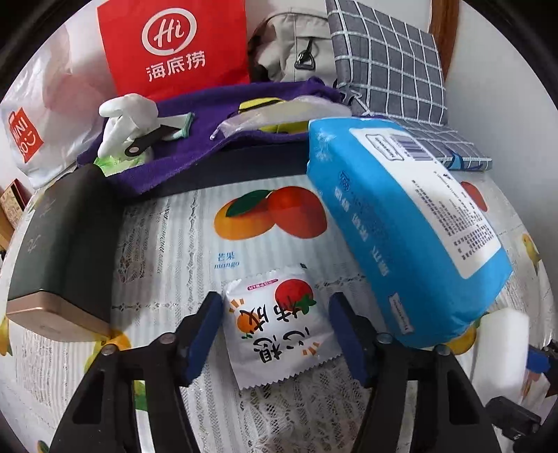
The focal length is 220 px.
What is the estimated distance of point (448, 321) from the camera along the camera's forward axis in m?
0.06

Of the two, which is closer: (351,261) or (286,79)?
(351,261)

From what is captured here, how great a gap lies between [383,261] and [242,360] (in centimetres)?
9.1

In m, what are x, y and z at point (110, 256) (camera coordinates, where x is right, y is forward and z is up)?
(-0.125, 0.127, -0.011)

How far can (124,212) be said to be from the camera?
159 millimetres

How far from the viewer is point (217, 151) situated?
0.474 feet

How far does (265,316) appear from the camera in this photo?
11.3 cm

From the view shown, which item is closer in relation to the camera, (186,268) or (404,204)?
(404,204)

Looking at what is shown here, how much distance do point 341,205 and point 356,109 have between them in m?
0.18

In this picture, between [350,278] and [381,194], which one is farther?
[350,278]

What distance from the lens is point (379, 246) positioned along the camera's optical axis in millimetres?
103

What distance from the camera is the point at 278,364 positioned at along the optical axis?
10.0 cm

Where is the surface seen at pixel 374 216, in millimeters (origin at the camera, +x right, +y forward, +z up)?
(50, 101, 13)

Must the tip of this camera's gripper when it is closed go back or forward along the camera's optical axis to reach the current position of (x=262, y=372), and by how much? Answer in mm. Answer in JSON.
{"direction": "back", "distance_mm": 33}

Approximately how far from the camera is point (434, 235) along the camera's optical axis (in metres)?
0.08

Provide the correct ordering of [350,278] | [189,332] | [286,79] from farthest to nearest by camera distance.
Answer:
[286,79]
[350,278]
[189,332]

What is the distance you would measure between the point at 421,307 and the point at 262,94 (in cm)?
33.7

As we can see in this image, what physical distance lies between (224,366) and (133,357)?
0.175ft

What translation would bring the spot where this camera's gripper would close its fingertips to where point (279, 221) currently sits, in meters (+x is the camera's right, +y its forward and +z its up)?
(0.003, 0.025, 0.050)

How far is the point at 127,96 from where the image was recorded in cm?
14.8

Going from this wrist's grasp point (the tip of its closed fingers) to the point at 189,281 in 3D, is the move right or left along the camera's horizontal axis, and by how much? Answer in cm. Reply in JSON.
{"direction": "left", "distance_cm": 5.5}

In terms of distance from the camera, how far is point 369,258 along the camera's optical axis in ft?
0.38

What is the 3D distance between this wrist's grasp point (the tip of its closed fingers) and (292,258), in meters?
0.03

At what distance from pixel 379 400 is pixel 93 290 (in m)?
0.15

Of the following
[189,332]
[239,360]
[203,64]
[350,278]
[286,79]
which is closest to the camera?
[189,332]

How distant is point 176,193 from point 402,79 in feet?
1.22

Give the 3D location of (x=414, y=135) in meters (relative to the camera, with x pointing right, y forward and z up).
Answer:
(0.183, 0.213, 0.141)
